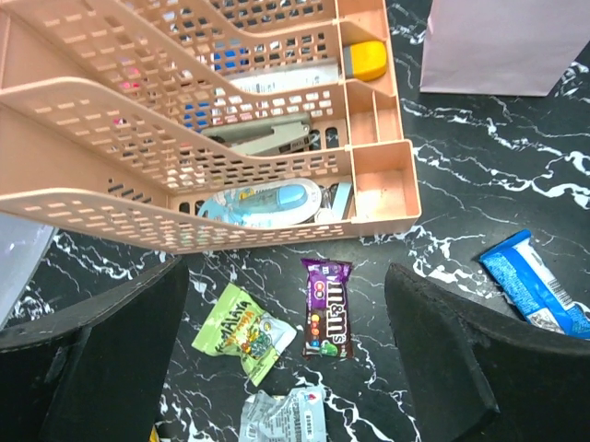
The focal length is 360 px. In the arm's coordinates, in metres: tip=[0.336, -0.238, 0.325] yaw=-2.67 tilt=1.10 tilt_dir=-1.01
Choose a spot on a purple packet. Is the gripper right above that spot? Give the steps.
Purple packet: at (326, 308)
Going straight down, the gripper lands at: (329, 293)
Error right in the picture ≈ -0.004 m
Error up in the picture ≈ -0.016 m
Picture right, in the arm's axes = (cos(yaw), sin(yaw)) = (cos(-2.67), sin(-2.67)) = (-0.891, -0.454)
Picture up, in the arm's axes = (-sin(yaw), cos(yaw)) = (0.454, -0.891)
Move = error right · picture right + error up · picture up = -0.004 · (-0.891, -0.454) + (-0.016) · (0.454, -0.891) = (-0.004, 0.016) m
Goal = tip + move = (0.336, -0.238) + (-0.004, 0.016) = (0.332, -0.222) m
Distance to move = √((-0.004)² + 0.016²) = 0.016 m
Lined up (within 0.02 m)? 0.016 < 0.02, so yes
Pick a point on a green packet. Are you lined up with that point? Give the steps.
Green packet: at (241, 331)
Going straight down, the gripper lands at: (329, 293)
Error right in the picture ≈ -0.107 m
Error up in the picture ≈ -0.045 m
Picture right, in the arm's axes = (cos(yaw), sin(yaw)) = (cos(-2.67), sin(-2.67)) = (-0.891, -0.454)
Picture up, in the arm's axes = (-sin(yaw), cos(yaw)) = (0.454, -0.891)
Move = error right · picture right + error up · picture up = -0.107 · (-0.891, -0.454) + (-0.045) · (0.454, -0.891) = (0.075, 0.089) m
Goal = tip + move = (0.336, -0.238) + (0.075, 0.089) = (0.411, -0.149) m
Distance to move = √(0.075² + 0.089²) = 0.116 m
Lined up (within 0.02 m)? 0.116 ≥ 0.02, so no
